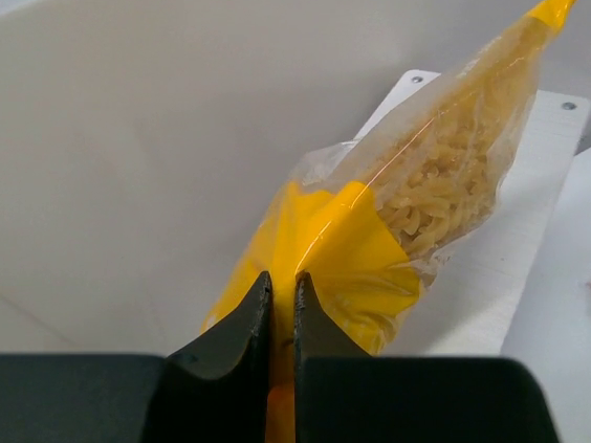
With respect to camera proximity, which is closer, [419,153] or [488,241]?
[419,153]

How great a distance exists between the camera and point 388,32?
474 mm

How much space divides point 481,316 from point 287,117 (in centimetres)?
30.6

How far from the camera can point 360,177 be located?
0.466 ft

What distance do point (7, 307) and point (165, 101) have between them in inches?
11.48

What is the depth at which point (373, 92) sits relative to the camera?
52.0 centimetres

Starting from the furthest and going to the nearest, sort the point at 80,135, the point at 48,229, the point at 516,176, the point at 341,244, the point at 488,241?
the point at 48,229, the point at 80,135, the point at 516,176, the point at 488,241, the point at 341,244

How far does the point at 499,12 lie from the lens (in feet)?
1.742

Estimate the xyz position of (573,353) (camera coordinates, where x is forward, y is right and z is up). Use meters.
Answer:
(0.585, 0.407, -0.193)

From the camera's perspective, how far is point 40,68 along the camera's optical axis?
339 mm

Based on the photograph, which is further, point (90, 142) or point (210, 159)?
point (210, 159)

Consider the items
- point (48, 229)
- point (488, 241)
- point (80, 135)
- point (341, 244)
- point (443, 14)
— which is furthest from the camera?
point (443, 14)

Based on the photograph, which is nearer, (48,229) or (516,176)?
(516,176)

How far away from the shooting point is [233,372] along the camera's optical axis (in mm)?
60

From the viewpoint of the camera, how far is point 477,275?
311mm

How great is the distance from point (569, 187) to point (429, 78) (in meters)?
0.489

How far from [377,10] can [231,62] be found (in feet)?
0.571

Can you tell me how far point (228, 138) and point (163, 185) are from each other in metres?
0.090

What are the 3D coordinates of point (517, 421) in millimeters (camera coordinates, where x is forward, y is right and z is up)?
(30, 17, -15)

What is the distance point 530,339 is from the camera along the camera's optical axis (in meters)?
0.611

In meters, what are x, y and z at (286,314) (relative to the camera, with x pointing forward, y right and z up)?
(0.119, -0.003, -0.027)

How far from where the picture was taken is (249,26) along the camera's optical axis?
39.7 cm

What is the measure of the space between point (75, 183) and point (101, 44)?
141 mm
